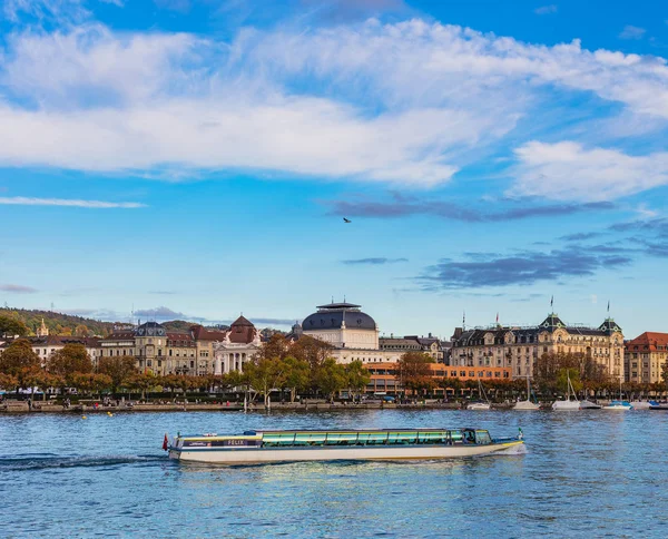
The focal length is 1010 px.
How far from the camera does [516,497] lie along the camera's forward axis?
242 ft

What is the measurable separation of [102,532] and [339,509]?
16185 mm

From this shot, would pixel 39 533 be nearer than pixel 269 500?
Yes

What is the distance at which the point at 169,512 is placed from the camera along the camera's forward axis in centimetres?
6569

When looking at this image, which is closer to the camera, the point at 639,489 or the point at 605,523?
the point at 605,523

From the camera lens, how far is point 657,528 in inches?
2467

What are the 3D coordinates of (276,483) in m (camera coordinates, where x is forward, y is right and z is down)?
(77.94, -4.44, 16.61)

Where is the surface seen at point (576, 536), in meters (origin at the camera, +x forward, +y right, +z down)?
(60.03, 14.46, 15.92)

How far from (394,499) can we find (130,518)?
738 inches

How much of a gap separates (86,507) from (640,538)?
3559 centimetres

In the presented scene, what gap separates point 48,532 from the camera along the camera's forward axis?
5922 cm

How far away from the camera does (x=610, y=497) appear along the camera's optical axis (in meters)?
74.7

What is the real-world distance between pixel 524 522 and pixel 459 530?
5.07 m

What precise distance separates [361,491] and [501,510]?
36.8 feet

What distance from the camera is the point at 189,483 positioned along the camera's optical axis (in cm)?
7756

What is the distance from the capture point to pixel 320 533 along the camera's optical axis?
2366 inches

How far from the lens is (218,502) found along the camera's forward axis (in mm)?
69375

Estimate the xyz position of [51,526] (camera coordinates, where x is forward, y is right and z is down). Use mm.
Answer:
(61125, -17159, 15603)

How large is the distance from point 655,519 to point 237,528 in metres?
27.3

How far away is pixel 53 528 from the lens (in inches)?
2382
